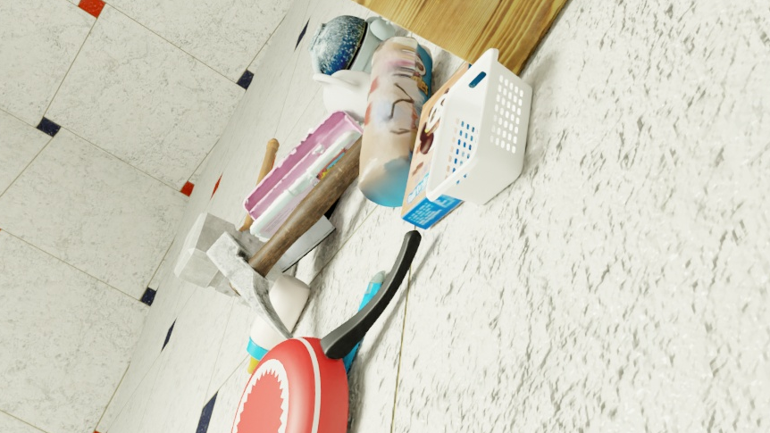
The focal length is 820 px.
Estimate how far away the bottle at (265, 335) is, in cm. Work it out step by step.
Opposite edges: (296, 278), (250, 373)
Physical span across the view ≈ 14.3 cm
Span in the image = √((296 − 250)² + (373 − 278)²) = 106 px
Distance = focal length × physical span / span in the image = 820 × 14.3 / 106 = 110.6 cm
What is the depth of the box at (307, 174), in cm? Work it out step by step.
Opposite edges: (351, 116), (249, 229)
Physical span across the view ≈ 20.8 cm
Span in the image = √((351 − 249)² + (229 − 116)²) = 152 px
Distance = focal length × physical span / span in the image = 820 × 20.8 / 152 = 112.2 cm
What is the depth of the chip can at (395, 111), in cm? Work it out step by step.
Opposite edges: (404, 36), (382, 205)
Physical span across the view ≈ 19.4 cm
Span in the image = √((404 − 382)² + (205 − 36)²) = 170 px
Distance = focal length × physical span / span in the image = 820 × 19.4 / 170 = 93.6 cm
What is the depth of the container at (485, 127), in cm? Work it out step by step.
Opposite edges: (497, 49), (469, 202)
Physical span across the view ≈ 13.4 cm
Span in the image = √((497 − 469)² + (202 − 49)²) = 156 px
Distance = focal length × physical span / span in the image = 820 × 13.4 / 156 = 70.4 cm
